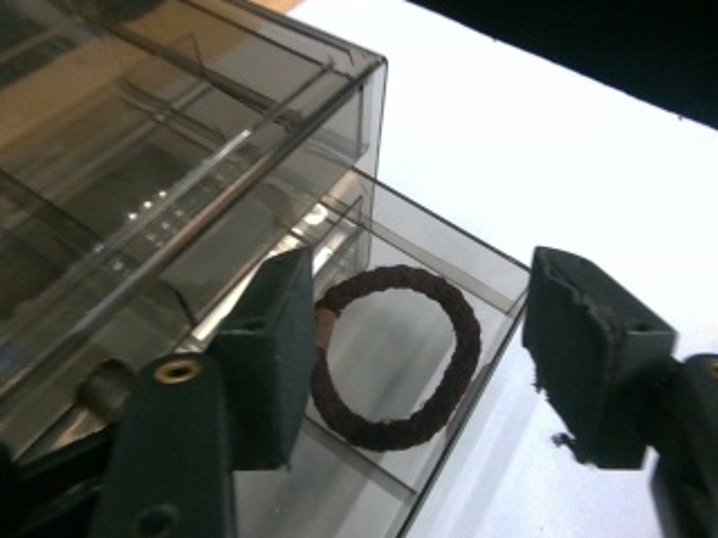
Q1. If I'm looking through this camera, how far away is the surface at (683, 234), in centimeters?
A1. It's about 23.6cm away.

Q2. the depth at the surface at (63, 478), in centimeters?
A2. The surface at (63, 478) sits about 6.5cm away.

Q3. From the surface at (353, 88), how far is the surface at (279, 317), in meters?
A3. I get 0.073m.

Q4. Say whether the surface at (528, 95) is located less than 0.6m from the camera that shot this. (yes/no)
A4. Yes

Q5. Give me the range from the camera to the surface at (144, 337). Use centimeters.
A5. 10.4cm or so.

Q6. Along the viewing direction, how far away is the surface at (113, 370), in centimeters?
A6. It's 9.8cm away.

